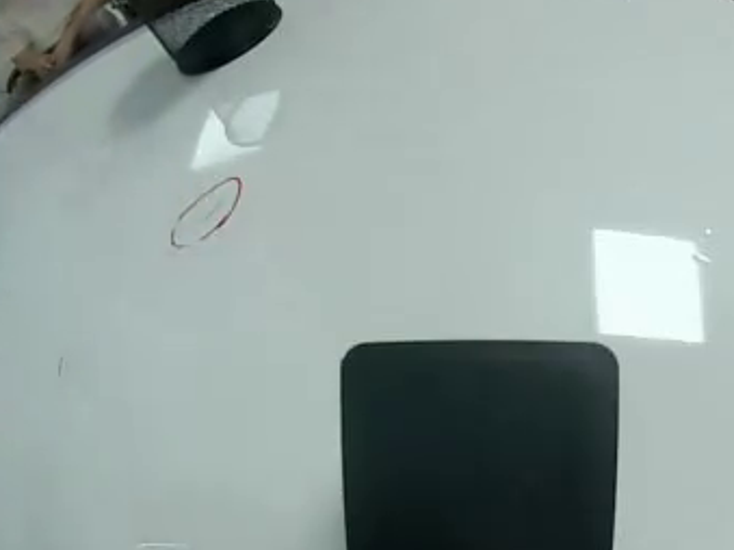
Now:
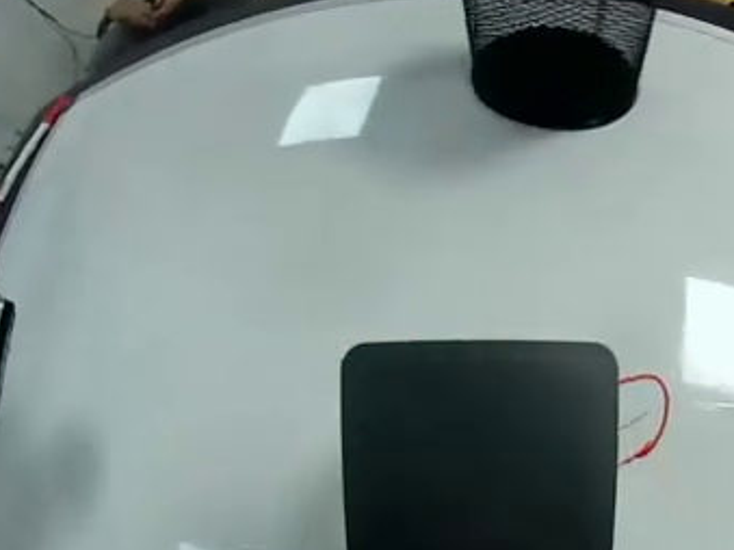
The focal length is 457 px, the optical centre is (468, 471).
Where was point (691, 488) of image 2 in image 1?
[254, 233]
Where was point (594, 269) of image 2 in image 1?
[208, 136]
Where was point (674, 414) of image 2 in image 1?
[244, 193]
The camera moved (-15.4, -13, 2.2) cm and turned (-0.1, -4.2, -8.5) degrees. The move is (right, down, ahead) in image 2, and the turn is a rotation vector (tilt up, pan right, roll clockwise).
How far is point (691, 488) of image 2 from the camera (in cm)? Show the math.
In image 1: (254, 233)
Lens distortion: too large to triangulate
Depth by eye ≈ 15.9 cm
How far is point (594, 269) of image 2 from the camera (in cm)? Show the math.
In image 1: (208, 136)
Lens distortion: too large to triangulate
Depth by eye ≈ 16.2 cm
